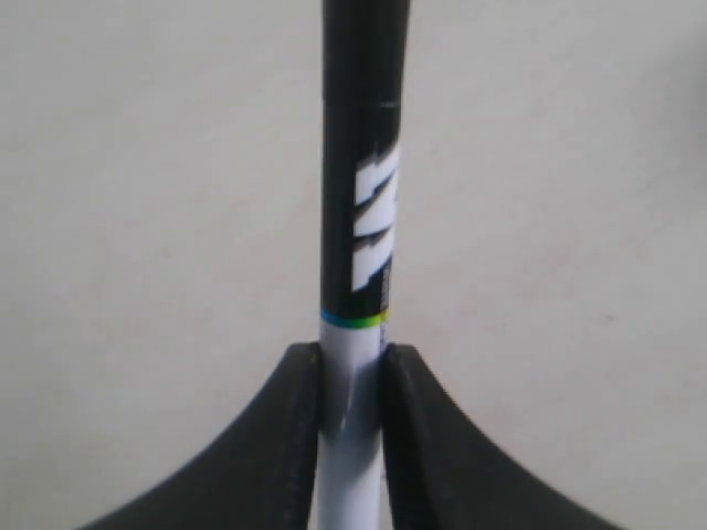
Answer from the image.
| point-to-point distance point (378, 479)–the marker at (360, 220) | 0.060 m |
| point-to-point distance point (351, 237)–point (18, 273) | 0.201 m |
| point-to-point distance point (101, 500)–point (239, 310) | 0.103 m |
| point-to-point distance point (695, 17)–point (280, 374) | 0.221 m |
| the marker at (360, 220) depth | 0.093 m |
